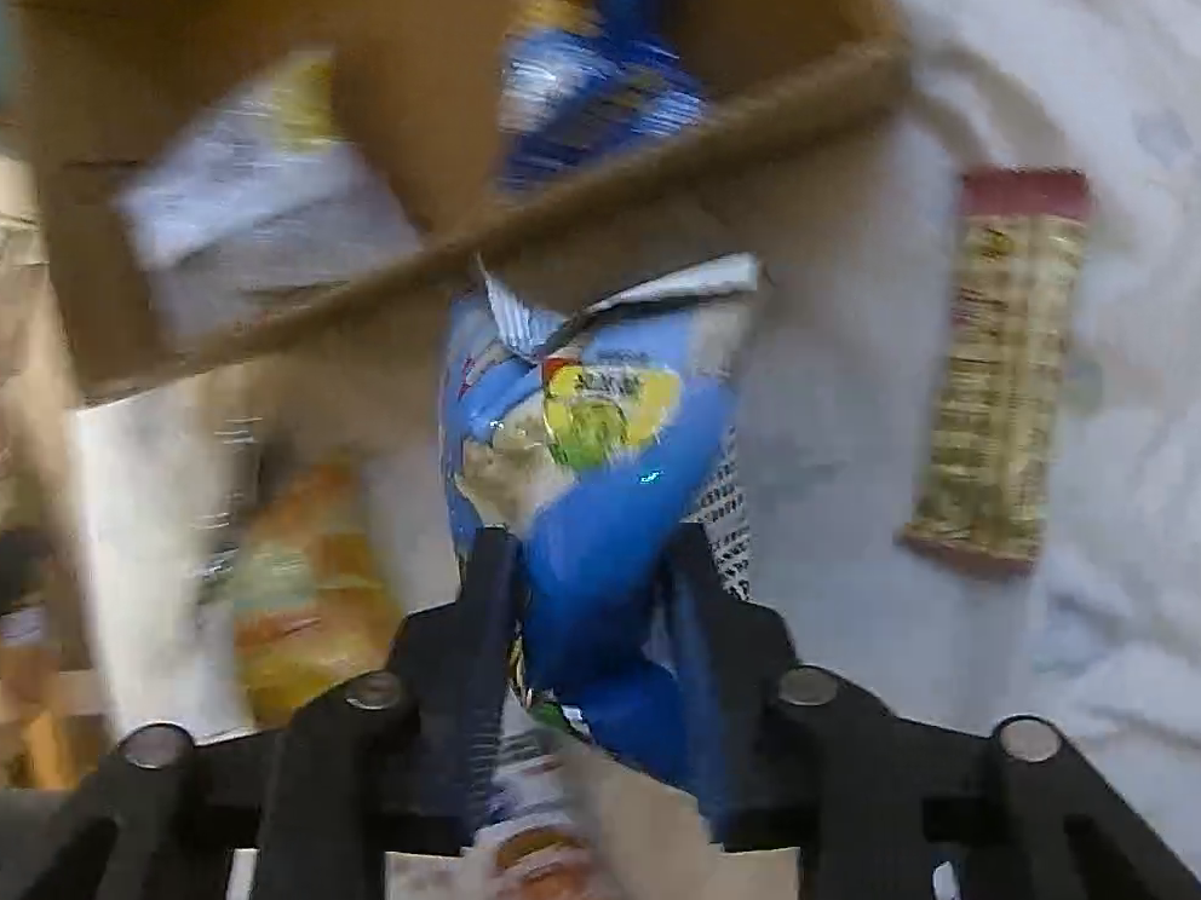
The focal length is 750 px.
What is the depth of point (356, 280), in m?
0.165
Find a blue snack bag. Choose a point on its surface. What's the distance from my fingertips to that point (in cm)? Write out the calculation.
Where the fingertips would meet: pixel (597, 565), depth ≈ 12.9 cm
Blue snack bag: pixel (584, 436), depth ≈ 11.8 cm
Ahead = object depth - fingertip depth = 11.8 - 12.9 = -1.1 cm
Right of the fingertips ≈ -0.2 cm
Down from the fingertips ≈ -2.4 cm
Straight-line distance = sqrt(ahead^2 + right^2 + down^2) = sqrt((-1.1)^2 + (-0.2)^2 + (-2.4)^2) = 2.6 cm
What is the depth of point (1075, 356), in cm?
15.5
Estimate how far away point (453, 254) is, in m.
0.175
